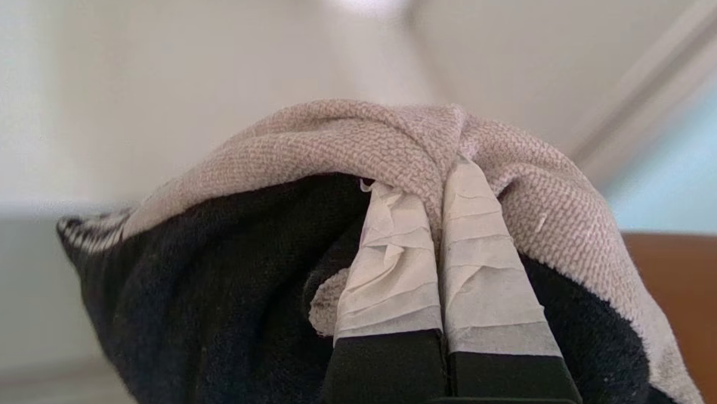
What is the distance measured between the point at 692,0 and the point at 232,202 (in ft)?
1.74

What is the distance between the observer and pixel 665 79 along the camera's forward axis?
0.48m

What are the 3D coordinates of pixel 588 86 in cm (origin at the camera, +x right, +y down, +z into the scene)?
(27.7, -13.9, 57.6)

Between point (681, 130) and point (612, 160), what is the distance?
0.07m

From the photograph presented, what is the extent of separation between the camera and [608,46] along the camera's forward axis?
21.75 inches

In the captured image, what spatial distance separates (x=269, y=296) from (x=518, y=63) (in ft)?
2.19

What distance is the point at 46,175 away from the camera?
1.649 ft

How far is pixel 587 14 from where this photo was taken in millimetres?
589

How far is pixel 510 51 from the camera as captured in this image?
0.72m

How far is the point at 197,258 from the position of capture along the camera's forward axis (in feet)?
0.44

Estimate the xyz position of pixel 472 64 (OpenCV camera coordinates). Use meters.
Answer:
(0.192, -0.229, 0.806)

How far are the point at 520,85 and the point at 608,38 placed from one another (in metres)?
0.15

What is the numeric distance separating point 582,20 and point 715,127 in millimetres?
202

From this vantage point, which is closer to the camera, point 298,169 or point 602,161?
point 298,169

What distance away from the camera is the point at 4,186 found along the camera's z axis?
47.8 centimetres

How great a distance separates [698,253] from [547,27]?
529 millimetres

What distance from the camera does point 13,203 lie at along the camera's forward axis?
46.9cm

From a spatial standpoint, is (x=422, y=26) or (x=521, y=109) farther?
(x=422, y=26)

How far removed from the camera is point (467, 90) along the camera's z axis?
81.6cm

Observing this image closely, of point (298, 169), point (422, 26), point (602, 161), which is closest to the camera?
point (298, 169)

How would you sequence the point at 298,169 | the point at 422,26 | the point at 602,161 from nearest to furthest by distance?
the point at 298,169, the point at 602,161, the point at 422,26

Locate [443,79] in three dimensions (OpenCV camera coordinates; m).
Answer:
(0.157, -0.224, 0.891)

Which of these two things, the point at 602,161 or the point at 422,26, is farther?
the point at 422,26
